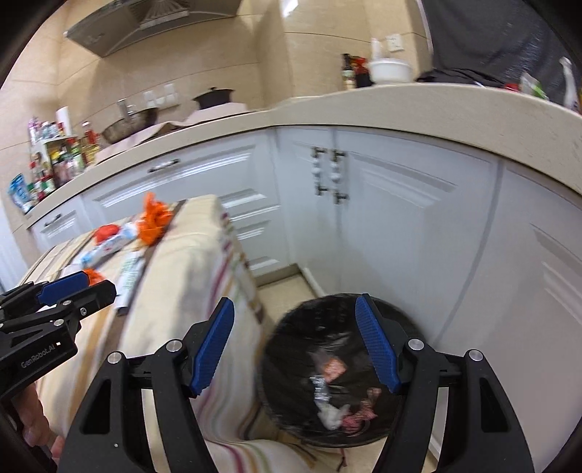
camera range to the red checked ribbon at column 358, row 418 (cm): 29
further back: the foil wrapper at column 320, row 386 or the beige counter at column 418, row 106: foil wrapper
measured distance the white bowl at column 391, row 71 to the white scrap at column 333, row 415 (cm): 99
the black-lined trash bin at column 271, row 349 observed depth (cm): 34
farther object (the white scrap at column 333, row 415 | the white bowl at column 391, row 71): white bowl
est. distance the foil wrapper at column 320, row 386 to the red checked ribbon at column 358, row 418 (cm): 10
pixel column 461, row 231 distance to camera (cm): 22
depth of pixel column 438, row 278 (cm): 27
